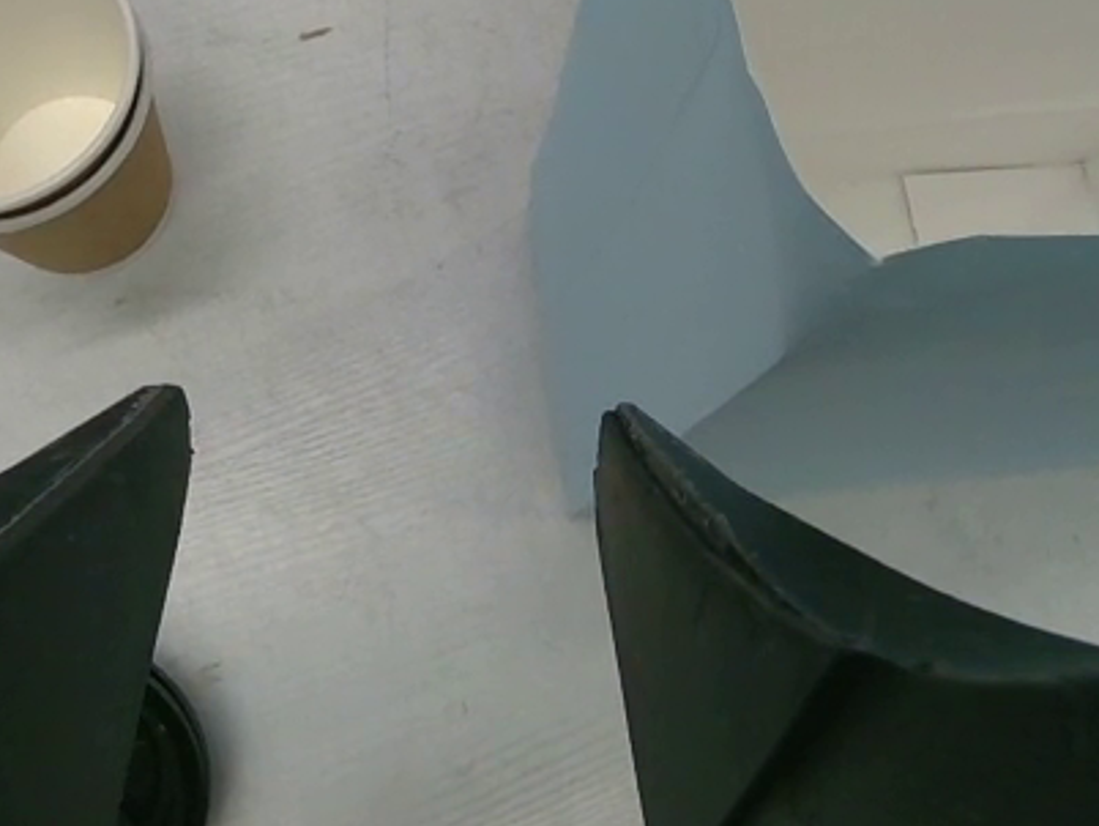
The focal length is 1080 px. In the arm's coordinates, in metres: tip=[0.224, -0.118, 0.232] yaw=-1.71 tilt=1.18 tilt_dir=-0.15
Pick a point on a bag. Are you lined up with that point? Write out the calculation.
Bag: at (917, 209)
Spot straight below the gripper: (404, 541)
Offset right in the picture ≈ 0.185 m
Offset up in the picture ≈ 0.120 m
Picture right, in the arm's axes = (cos(yaw), sin(yaw)) = (cos(-1.71), sin(-1.71)) = (-0.139, -0.990)
Picture up, in the arm's axes = (-sin(yaw), cos(yaw)) = (0.990, -0.139)
Move = offset right × picture right + offset up × picture up = 0.185 × (-0.139, -0.990) + 0.120 × (0.990, -0.139) = (0.093, -0.200) m
Goal = tip + move = (0.224, -0.118) + (0.093, -0.200) = (0.317, -0.318) m
Length of the move = √(0.093² + (-0.200)²) = 0.221 m
Lined up (within 0.02 m)? 0.221 ≥ 0.02, so no
